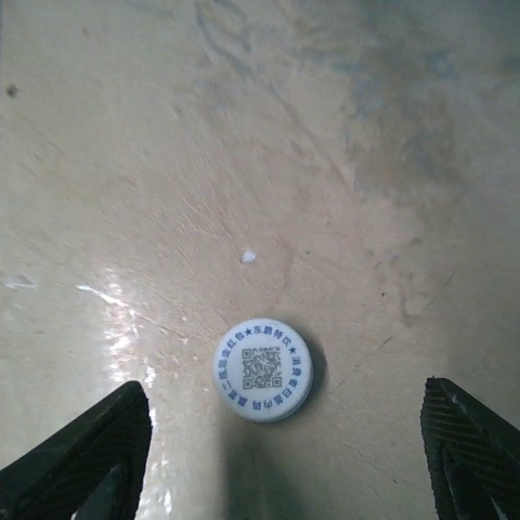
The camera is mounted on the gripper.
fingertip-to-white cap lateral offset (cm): left 0.7
